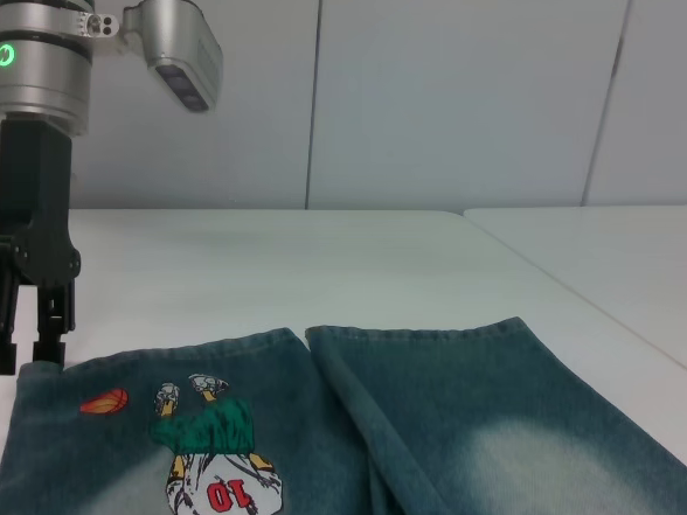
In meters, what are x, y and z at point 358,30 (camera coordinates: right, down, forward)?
(0.016, -0.253, 0.797)

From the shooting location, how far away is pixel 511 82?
876 mm

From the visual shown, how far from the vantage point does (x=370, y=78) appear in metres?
0.824

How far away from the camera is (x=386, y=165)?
0.876m

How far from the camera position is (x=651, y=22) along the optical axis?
0.896m

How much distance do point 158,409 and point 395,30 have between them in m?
0.538

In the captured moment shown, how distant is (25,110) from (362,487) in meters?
0.291

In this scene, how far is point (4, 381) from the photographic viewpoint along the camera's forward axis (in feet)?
1.506

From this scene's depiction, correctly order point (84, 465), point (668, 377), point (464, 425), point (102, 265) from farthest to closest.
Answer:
point (102, 265)
point (668, 377)
point (464, 425)
point (84, 465)

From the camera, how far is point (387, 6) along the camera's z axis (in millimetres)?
795

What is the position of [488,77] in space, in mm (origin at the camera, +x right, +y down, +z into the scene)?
(177, -219, 866)

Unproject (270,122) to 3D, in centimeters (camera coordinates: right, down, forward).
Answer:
(-8.3, -15.5, 81.3)

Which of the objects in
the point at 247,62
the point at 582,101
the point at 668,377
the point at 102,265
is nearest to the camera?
the point at 668,377

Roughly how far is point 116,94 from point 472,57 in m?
0.409

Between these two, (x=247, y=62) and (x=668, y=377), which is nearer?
(x=668, y=377)

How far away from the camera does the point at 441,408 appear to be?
1.519ft

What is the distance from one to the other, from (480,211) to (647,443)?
1.686ft

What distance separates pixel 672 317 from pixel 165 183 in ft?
1.797

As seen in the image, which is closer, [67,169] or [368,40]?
[67,169]

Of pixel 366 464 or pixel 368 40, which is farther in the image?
pixel 368 40

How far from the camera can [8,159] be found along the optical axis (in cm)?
41.8

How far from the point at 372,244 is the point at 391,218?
104mm

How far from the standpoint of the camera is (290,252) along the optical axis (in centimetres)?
72.1
